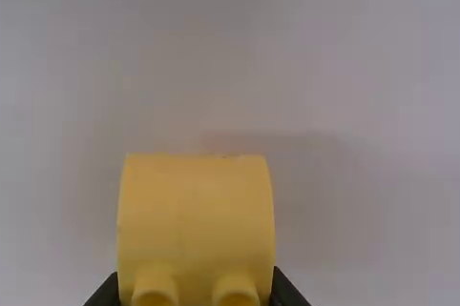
Using the gripper's own axes, the move from the fingertips to the yellow block at <196, 219> is 0.000 m right, 0.025 m up and 0.004 m back.
